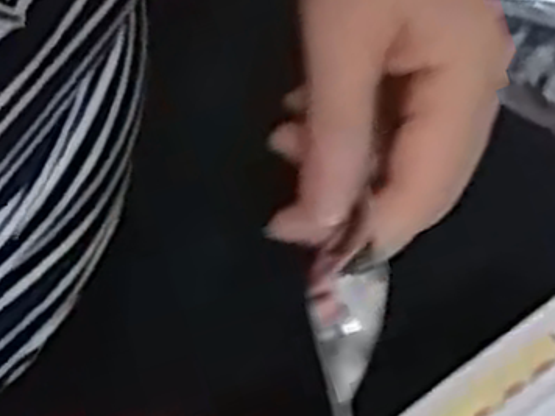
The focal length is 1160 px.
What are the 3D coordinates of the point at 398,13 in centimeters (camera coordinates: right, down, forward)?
(3.4, -5.5, 33.9)

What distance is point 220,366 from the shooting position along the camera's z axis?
555mm

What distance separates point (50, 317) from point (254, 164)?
210 millimetres

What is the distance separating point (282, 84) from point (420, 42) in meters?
0.23

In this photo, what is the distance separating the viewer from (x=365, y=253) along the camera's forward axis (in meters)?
0.34

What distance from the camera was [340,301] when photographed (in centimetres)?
32.5

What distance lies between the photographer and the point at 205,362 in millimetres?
554

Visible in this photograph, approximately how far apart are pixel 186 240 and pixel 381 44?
0.24m

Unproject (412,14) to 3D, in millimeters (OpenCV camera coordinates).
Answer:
(38, -55, 337)

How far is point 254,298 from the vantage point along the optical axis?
56.4 centimetres

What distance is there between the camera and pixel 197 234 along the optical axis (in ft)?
1.86

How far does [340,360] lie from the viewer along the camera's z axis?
1.046 feet

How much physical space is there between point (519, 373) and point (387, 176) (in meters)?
0.08

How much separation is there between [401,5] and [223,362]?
262mm

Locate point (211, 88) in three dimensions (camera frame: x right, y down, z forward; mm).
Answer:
(-33, -58, 566)

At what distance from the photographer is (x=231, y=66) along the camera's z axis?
567 mm

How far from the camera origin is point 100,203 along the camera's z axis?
37.1cm
